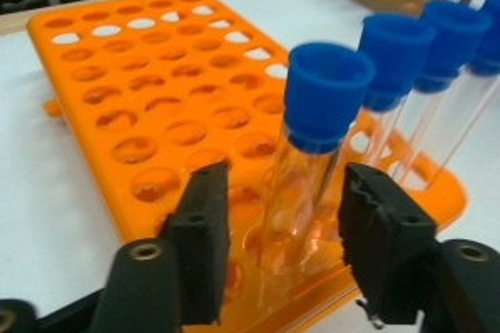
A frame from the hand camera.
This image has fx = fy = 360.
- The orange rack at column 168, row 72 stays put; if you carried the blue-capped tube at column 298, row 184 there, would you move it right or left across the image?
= left
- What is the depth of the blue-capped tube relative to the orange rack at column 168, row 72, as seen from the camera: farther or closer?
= closer
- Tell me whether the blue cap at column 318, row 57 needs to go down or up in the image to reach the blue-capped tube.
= down
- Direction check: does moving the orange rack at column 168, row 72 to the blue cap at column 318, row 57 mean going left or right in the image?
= right
